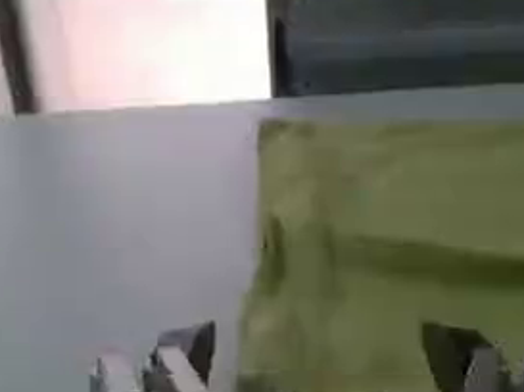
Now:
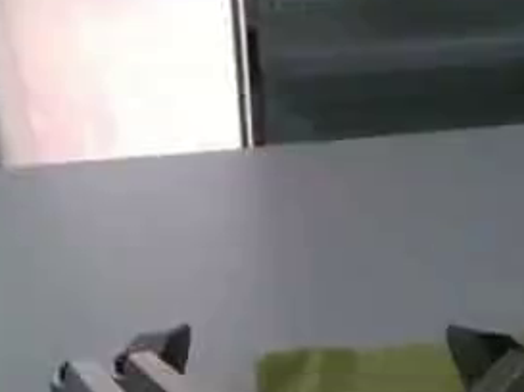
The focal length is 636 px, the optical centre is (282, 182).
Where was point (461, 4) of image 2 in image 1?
[489, 0]
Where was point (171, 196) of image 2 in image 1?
[187, 134]
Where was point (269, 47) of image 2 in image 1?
[296, 37]
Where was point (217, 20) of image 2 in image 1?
[254, 16]
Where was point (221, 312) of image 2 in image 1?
[217, 210]
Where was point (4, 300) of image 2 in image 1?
[37, 200]
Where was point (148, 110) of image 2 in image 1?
[186, 102]
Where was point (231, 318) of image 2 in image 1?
[224, 214]
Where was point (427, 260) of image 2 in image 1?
[402, 179]
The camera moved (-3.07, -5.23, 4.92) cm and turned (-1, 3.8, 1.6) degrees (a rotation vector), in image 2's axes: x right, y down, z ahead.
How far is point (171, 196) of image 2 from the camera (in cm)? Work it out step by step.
In image 1: (187, 134)
Lens distortion: small
Without the rotation = (187, 134) rotated by (1, -3.8, -1.6) degrees = (142, 125)
Disparity in y = 125 - 196 = -71 px
Pixels from centre = 125 - 182 = -57 px
Depth = (focal length · move down - pixels from centre · move ahead) / disparity = (636 · (-5.23) - (-57) · 4.92) / (-71) = (-3326.28 - (-280.44)) / (-71) = -3045.84 / (-71) = 42.9 cm
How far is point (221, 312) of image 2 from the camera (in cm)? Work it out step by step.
In image 1: (217, 210)
Lens distortion: small
Without the rotation = (217, 210) rotated by (1, -3.8, -1.6) degrees = (175, 201)
Disparity in y = 201 - 312 = -111 px
Pixels from centre = 201 - 182 = 19 px
Depth = (focal length · move down - pixels from centre · move ahead) / disparity = (636 · (-5.23) - 19 · 4.92) / (-111) = (-3326.28 - 93.48) / (-111) = -3419.76 / (-111) = 30.8 cm
